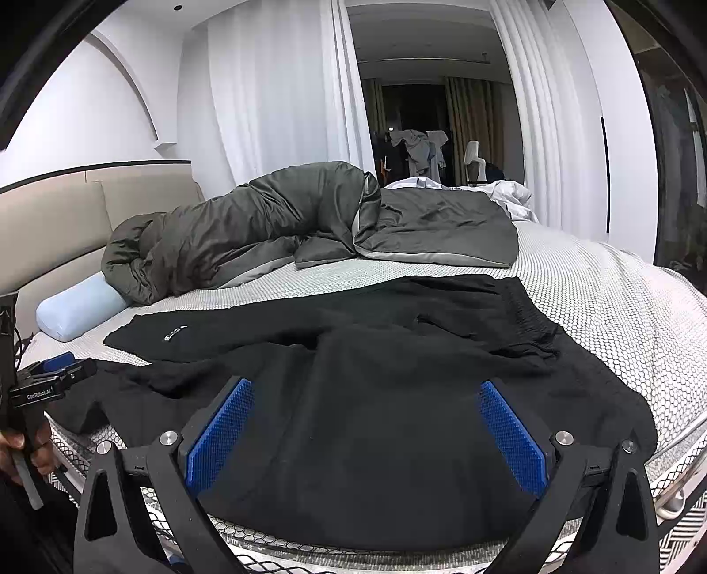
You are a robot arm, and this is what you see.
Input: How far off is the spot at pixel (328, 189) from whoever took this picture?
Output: 916 mm, roughly.
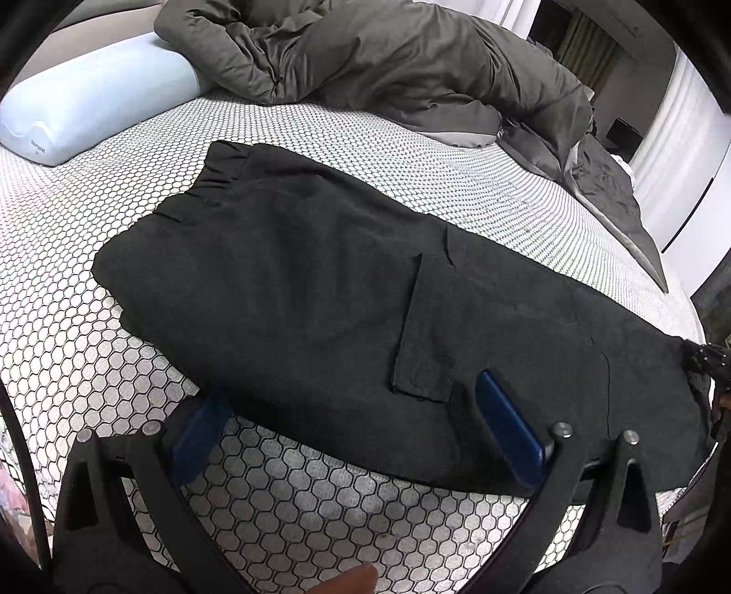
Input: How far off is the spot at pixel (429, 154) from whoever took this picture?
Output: 450 mm, roughly.
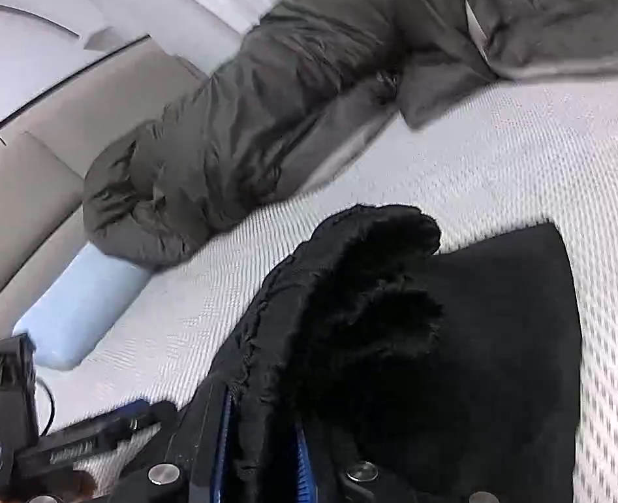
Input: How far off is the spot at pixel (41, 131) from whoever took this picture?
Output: 1271 mm, roughly.
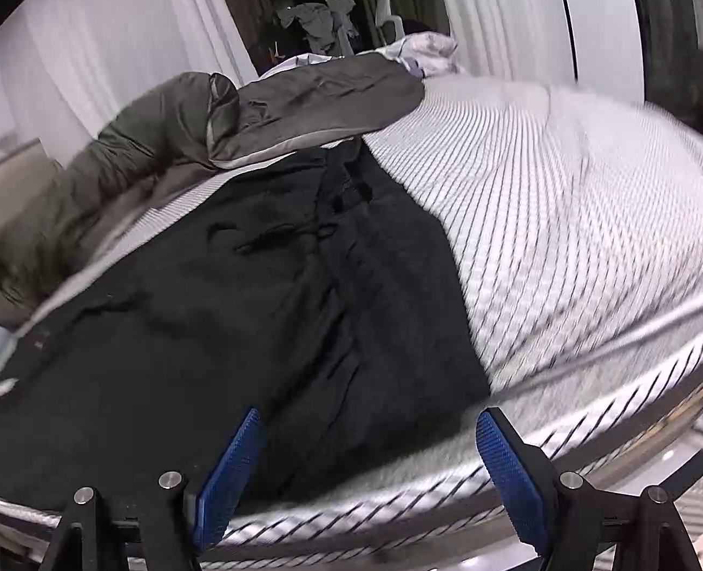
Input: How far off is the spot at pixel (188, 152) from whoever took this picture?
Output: 834 mm, roughly.
